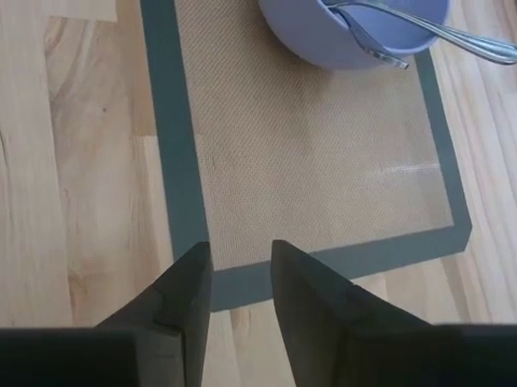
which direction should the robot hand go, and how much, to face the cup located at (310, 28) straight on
The planar move that aligns the end effector with the cup located at (310, 28) is 0.051 metres right and 0.077 metres up.
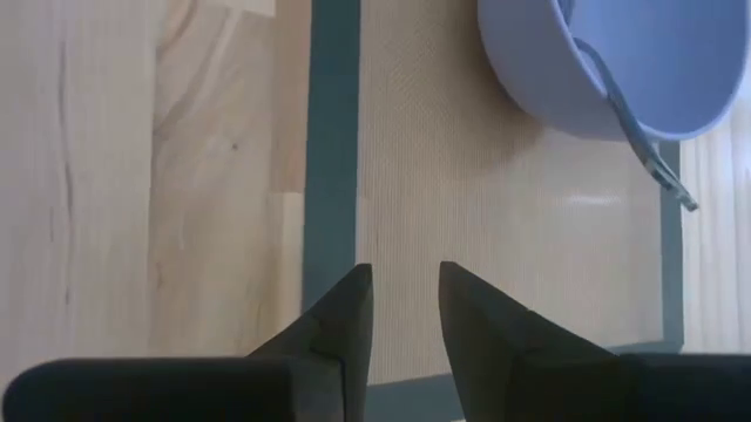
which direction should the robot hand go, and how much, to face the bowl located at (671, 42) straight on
The planar move that aligns the end effector with the bowl located at (671, 42) is 0.159 metres right and 0.072 metres up.
